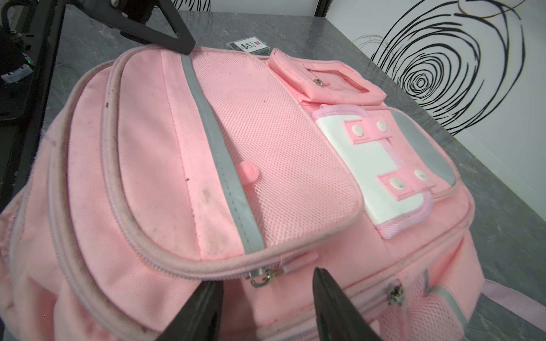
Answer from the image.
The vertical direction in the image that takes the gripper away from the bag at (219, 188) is down.
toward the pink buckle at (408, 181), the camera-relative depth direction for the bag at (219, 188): farther
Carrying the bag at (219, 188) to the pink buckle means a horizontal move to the right in the frame.
